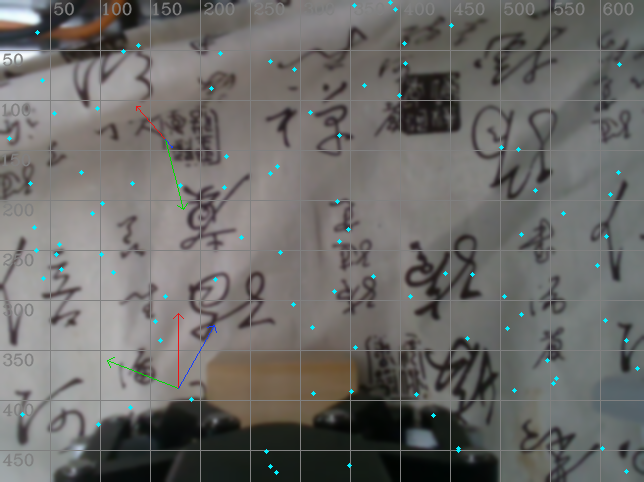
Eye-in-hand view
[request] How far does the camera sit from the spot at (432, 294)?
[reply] approximately 29.7 centimetres
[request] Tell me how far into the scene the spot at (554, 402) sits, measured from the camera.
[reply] approximately 30.3 centimetres
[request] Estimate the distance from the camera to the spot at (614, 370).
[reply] approximately 30.8 centimetres
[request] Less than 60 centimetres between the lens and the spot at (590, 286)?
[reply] yes
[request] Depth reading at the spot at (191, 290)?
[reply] approximately 29.1 centimetres
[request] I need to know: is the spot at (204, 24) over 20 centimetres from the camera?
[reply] yes
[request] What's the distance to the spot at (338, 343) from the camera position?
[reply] approximately 29.5 centimetres
